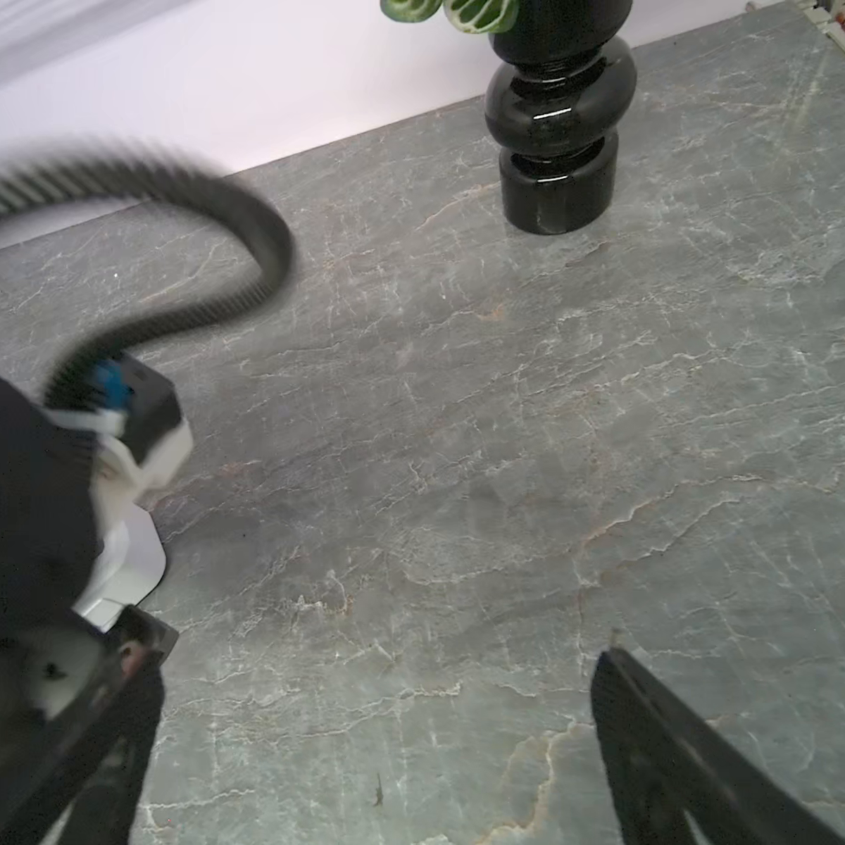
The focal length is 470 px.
Using the gripper's own axes, the move from the fingertips to the black pot at (562,86) is 12.7 cm to the right, 12.8 cm up and 32.1 cm forward.
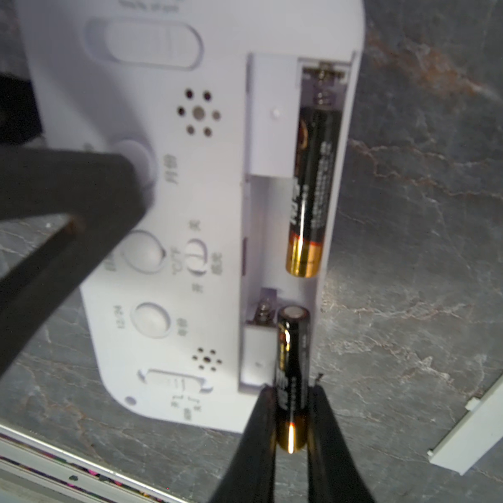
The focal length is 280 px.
Using the gripper's own axes, the move from the fingertips to the battery at (290,339) is 0.0 cm to the right, 2.9 cm up and 0.2 cm back.
